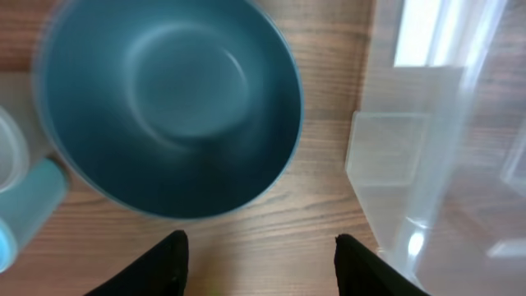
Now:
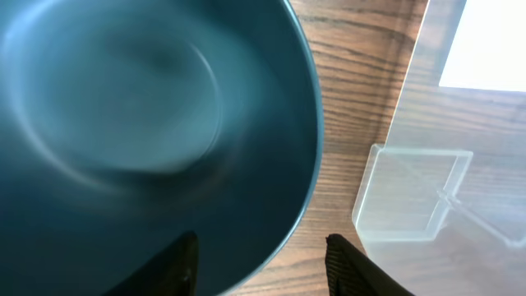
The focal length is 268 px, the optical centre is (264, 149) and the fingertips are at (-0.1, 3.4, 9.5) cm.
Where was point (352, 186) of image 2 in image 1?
[343, 144]
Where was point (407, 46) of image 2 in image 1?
[368, 42]
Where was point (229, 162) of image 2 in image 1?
[253, 127]
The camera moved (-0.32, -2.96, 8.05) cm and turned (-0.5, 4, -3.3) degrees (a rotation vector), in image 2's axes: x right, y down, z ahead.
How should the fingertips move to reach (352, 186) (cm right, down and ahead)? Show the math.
In image 1: (343, 144)
Lens distortion: small
With the camera's turn undone = (343, 144) rotated by (0.5, -4, 3.3) degrees = (323, 146)
Shift in y = 146 - 186 = -40 px
Pixels from centre = 146 - 149 = -3 px
Depth = (focal length * move down - pixels from centre * move ahead) / shift = (268 * (-2.96) - (-3) * 8.05) / (-40) = (-793.28 - (-24.15)) / (-40) = -769.13 / (-40) = 19.2 cm
Right of the camera = (x - centre x) * depth / focal length = (352 - 264) * 19.2 / 268 = 6.3 cm
Down from the camera = (y - centre y) * depth / focal length = (186 - 149) * 19.2 / 268 = 2.7 cm
Offset = (right, down, depth) - fingertips = (6.3, 2.7, 19.2) - (-0.1, 3.4, 9.5) = (6.4, -0.7, 9.7) cm
Between the fingers? no
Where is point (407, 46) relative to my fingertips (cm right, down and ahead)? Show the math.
In image 1: (368, 42)
Lens distortion: small
With the camera's turn undone = (368, 42) rotated by (0.5, -4, 3.3) degrees = (353, 47)
Shift in x = 353 - 407 = -54 px
Pixels from centre = 353 - 264 = 89 px
Depth = (focal length * move right - pixels from centre * move ahead) / shift = (268 * (-0.32) - 89 * 8.05) / (-54) = (-85.76 - 716.45) / (-54) = -802.21 / (-54) = 14.9 cm
Right of the camera = (x - centre x) * depth / focal length = (407 - 264) * 14.9 / 268 = 8.0 cm
Down from the camera = (y - centre y) * depth / focal length = (46 - 149) * 14.9 / 268 = -5.7 cm
Offset = (right, down, depth) - fingertips = (8.0, -5.7, 14.9) - (-0.1, 3.4, 9.5) = (8.1, -9.1, 5.4) cm
Between the fingers? no
